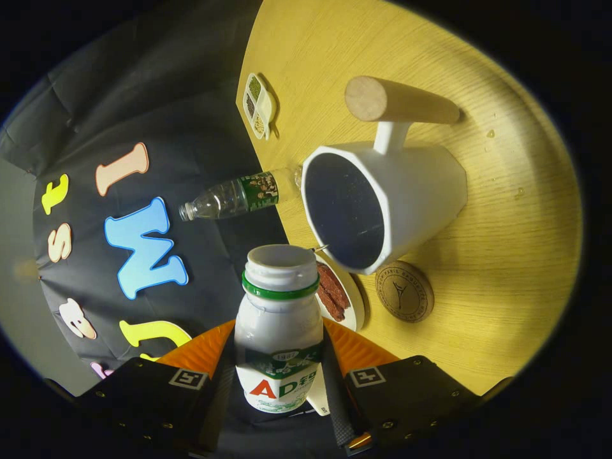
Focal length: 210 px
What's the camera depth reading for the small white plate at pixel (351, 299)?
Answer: 0.297 m
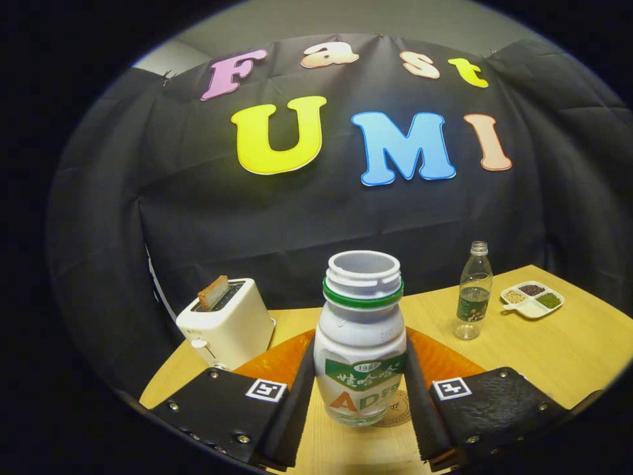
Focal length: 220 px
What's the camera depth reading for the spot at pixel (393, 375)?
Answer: 0.097 m
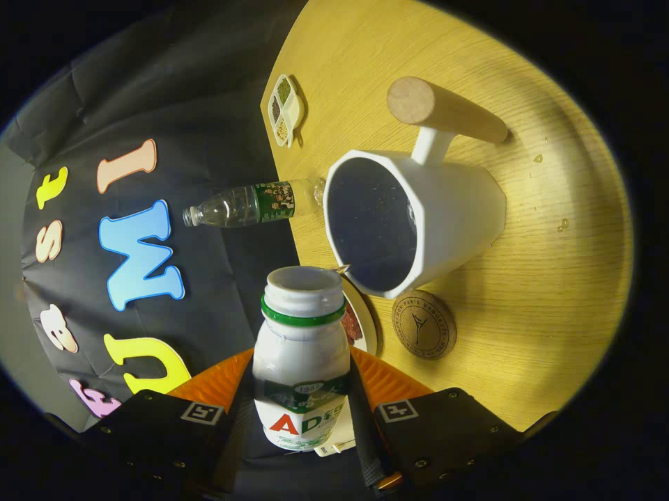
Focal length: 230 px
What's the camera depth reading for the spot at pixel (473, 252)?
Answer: 0.122 m
